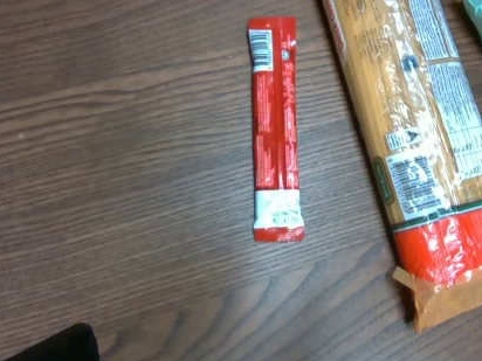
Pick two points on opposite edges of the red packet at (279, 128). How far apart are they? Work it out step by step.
Real span ≈ 2.8 cm
Endpoints: (254, 129), (297, 128)
Span in pixels = √((297 − 254)² + (129 − 128)²) = 43 px
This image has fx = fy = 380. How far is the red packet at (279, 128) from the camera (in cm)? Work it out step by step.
Depth = focal length × real span ÷ span in pixels = 380 × 2.8 ÷ 43 = 24.7 cm
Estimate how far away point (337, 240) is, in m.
0.262
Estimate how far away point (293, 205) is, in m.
0.251
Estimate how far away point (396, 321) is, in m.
0.262
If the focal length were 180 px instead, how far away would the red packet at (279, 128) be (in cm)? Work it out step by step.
Depth = focal length × real span ÷ span in pixels = 180 × 2.8 ÷ 43 = 11.7 cm
